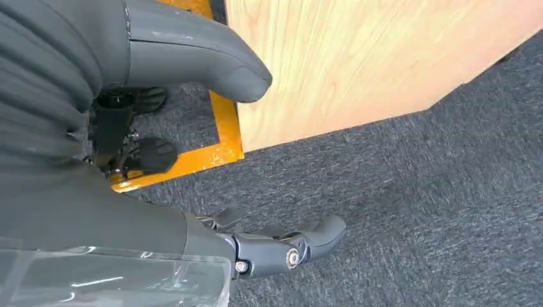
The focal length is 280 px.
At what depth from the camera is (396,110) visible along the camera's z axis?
2.538 feet

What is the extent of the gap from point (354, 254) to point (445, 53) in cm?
50.3

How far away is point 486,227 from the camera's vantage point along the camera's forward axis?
0.74 m

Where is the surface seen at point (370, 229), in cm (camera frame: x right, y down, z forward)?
(26.2, 19.8, 73.2)

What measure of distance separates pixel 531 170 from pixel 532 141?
3.72 inches

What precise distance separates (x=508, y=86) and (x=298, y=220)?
2.626ft

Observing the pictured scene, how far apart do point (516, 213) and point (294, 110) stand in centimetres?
69.8

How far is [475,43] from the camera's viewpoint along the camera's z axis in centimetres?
50.8

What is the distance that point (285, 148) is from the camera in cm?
77.8

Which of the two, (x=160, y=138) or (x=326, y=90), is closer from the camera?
(x=326, y=90)

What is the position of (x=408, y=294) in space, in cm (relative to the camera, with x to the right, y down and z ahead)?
(34.7, 35.2, 69.3)

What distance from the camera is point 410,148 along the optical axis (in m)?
0.80

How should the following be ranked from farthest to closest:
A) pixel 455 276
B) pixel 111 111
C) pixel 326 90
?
pixel 455 276, pixel 326 90, pixel 111 111

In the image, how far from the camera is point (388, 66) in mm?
511

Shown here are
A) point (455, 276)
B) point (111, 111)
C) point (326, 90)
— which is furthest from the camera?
point (455, 276)

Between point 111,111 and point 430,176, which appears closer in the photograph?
point 111,111

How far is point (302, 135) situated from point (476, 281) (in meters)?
0.58

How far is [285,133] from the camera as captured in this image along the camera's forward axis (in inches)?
28.20

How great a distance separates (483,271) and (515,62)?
686 millimetres

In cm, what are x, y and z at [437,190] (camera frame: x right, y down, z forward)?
(46.3, 9.8, 76.9)

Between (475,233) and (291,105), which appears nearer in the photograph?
(291,105)

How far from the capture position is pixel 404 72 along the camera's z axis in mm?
551

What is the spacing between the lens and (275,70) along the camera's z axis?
428 mm
